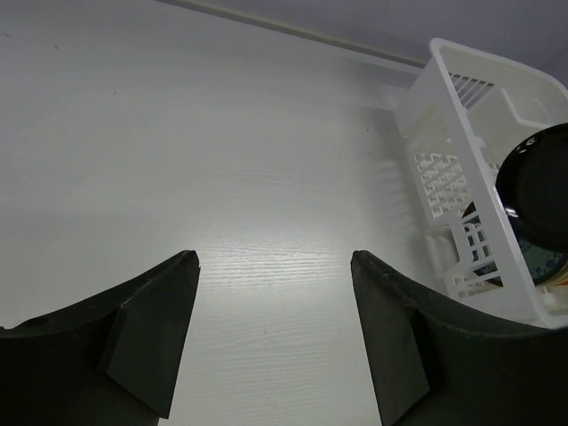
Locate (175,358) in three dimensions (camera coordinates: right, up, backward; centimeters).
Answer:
(-3.8, -5.0, -12.0)

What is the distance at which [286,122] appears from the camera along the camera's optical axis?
537 mm

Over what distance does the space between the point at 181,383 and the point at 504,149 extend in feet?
2.197

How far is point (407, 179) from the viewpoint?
579mm

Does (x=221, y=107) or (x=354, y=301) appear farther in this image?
(x=221, y=107)

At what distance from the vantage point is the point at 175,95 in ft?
1.592

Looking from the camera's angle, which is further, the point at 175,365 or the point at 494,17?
the point at 494,17

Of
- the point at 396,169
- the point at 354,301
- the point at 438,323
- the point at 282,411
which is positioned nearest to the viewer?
the point at 438,323

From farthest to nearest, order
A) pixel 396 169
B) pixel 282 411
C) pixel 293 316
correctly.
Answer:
pixel 396 169 → pixel 293 316 → pixel 282 411

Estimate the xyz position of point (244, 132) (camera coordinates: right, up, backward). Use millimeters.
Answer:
(-56, 114, -500)

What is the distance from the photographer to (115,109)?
44.3cm

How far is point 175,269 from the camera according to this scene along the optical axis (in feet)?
0.397

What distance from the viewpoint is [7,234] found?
0.342 m

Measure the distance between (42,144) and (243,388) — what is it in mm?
347

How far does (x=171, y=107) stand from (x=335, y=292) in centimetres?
32.8

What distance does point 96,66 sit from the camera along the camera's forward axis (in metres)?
0.460

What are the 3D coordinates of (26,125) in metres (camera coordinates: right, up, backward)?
(-0.290, 0.099, -0.394)

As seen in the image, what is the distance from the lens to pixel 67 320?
75mm

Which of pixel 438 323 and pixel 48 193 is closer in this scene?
pixel 438 323

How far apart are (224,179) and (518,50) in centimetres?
77.1

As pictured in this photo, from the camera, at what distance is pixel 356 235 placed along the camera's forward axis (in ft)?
1.615

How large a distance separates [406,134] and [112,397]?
599 mm

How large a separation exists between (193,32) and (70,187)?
1.047ft
